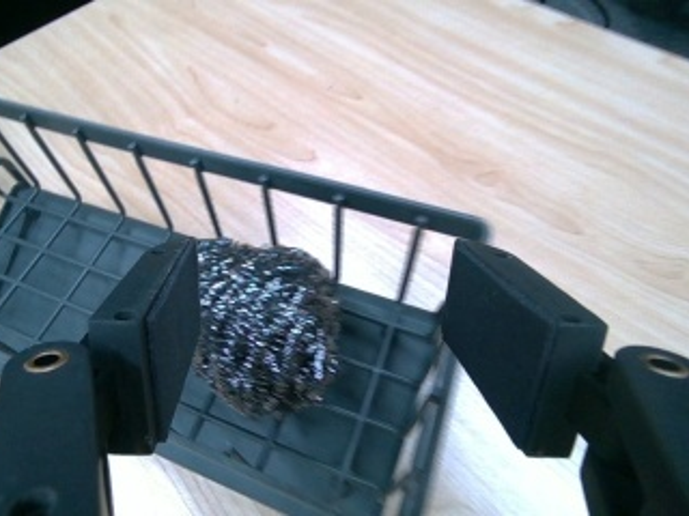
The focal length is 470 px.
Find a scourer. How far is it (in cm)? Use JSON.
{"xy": [265, 323], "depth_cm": 13.3}
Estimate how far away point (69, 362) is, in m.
0.06
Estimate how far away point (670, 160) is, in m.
0.27
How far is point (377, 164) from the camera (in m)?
0.29
